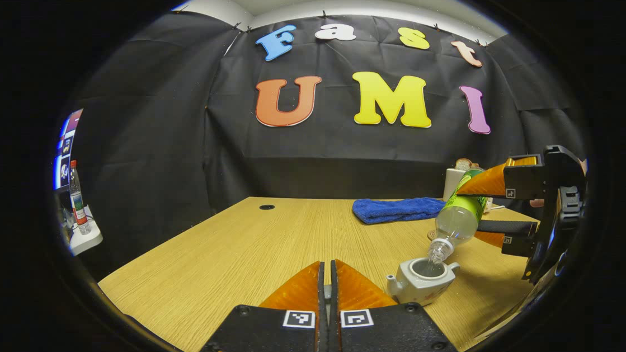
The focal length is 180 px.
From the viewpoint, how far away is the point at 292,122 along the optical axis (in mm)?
698

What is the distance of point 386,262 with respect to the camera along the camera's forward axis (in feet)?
0.79

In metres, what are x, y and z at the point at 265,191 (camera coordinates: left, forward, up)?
(0.201, 0.733, -0.073)

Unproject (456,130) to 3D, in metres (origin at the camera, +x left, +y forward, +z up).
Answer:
(-0.598, 0.555, 0.237)

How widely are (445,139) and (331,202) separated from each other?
561 mm

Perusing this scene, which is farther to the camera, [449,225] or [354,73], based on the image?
[354,73]

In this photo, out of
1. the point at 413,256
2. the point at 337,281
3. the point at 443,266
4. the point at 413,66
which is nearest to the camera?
the point at 337,281

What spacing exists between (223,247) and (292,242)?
14.1cm

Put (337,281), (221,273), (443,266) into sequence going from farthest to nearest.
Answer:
(221,273) > (443,266) > (337,281)

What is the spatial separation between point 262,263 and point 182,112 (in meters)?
0.79

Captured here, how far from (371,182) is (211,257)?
58.7cm

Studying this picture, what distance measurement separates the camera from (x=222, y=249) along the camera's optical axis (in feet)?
0.93

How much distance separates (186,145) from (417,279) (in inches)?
35.08

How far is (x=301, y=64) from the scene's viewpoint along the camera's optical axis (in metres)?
0.69

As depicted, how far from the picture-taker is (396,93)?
610 mm

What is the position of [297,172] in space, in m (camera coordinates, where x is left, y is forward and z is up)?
(0.061, 0.698, 0.015)

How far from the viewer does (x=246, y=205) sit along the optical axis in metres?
0.62

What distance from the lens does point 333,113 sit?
0.67 meters

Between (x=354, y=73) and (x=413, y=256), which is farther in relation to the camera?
(x=354, y=73)

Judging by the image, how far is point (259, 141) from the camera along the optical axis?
2.363ft

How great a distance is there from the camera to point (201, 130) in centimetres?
70.7

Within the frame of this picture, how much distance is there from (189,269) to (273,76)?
0.87m

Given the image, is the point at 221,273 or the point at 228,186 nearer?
the point at 221,273
